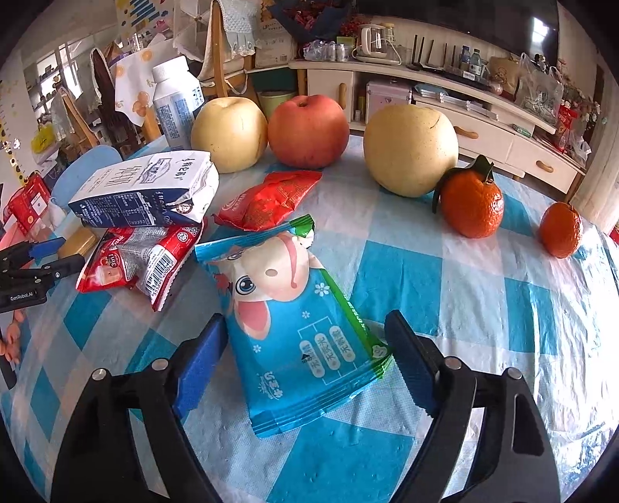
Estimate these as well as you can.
- depth margin pixel (181,112) over pixel (272,375): 102 mm
- Euclidean pixel (437,362)–pixel (450,186): 131 mm
- pixel (223,384) rearward offset from pixel (154,372): 42 mm
- pixel (437,362) distance from lens: 68 mm
- lens-to-pixel (380,123) distance: 155 mm
- depth of pixel (450,186): 146 mm
